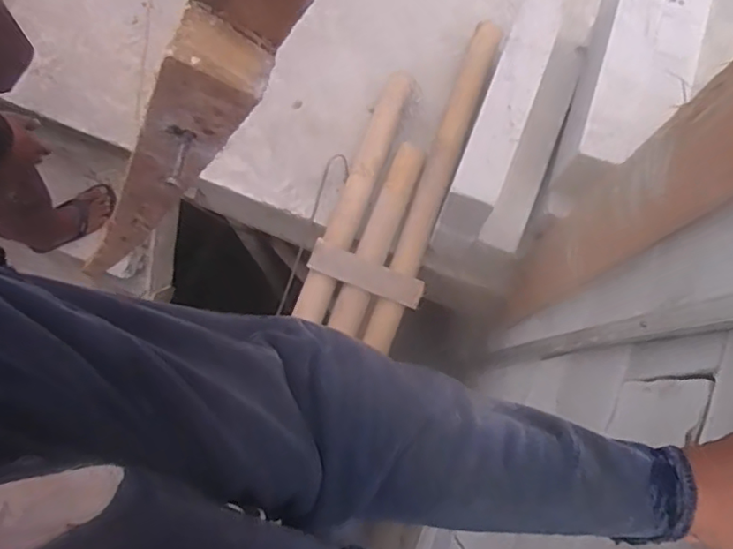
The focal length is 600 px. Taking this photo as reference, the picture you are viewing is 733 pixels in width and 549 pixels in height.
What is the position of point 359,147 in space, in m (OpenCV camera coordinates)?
(-0.018, -0.349, 1.665)

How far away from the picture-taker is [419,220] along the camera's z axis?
5.326ft

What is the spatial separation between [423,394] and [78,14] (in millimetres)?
1877

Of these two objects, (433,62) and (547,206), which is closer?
(547,206)

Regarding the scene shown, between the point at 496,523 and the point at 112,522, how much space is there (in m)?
0.262

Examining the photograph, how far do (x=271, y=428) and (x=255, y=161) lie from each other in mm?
1448

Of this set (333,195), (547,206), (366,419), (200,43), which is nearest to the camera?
(200,43)

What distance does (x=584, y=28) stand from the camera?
5.984ft

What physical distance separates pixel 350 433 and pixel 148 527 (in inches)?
6.86

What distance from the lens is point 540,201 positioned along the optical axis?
152.1 cm

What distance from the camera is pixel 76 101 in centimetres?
173.2

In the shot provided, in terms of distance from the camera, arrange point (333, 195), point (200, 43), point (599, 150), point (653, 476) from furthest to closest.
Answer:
point (333, 195) > point (599, 150) > point (653, 476) > point (200, 43)

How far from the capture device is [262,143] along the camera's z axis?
5.680ft

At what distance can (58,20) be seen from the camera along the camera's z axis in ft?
5.926

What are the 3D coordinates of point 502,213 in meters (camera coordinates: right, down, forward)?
(0.341, -0.153, 1.508)

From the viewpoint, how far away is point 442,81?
1788 mm

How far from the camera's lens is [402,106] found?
1.678 m

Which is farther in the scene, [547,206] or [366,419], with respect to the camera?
[547,206]

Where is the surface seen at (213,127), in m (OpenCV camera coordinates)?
(-0.064, -0.061, 0.250)

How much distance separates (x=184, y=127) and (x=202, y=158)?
0.038m

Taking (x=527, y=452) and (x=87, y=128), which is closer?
(x=527, y=452)

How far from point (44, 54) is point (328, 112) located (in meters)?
0.851

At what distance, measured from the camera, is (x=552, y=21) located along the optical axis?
1.346 m
